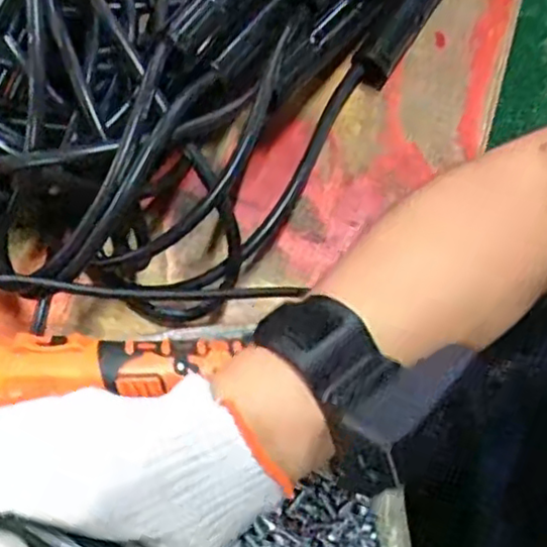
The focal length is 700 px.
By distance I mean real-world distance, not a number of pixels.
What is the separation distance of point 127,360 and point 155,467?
12.3 centimetres

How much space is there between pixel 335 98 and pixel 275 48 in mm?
74

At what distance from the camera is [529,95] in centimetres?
67.4

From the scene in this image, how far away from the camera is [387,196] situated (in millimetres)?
508

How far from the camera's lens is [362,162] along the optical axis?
1.684 ft

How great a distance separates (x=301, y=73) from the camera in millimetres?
480

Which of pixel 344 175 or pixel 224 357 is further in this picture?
pixel 344 175

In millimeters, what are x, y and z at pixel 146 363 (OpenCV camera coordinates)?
(-67, 48, 362)

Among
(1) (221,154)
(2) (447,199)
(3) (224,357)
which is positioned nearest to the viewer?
(2) (447,199)

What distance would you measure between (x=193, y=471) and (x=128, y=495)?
24 millimetres

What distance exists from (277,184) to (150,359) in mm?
195

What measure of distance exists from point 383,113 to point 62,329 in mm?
281

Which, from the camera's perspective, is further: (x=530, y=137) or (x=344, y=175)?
(x=344, y=175)

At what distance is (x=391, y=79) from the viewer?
53.7cm

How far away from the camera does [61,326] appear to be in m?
0.47

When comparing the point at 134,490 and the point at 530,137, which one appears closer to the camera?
the point at 134,490

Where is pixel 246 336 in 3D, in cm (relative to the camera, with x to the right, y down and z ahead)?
(-1.6, 3.7, 40.6)

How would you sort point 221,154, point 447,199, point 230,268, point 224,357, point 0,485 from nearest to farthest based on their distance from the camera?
point 0,485, point 447,199, point 224,357, point 230,268, point 221,154

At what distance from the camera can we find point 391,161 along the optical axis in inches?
20.16

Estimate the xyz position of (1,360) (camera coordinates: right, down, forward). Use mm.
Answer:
(-139, 45, 348)

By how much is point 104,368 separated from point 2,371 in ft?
0.17

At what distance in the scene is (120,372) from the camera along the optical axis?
1.175 ft

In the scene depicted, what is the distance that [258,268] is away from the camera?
48.9cm
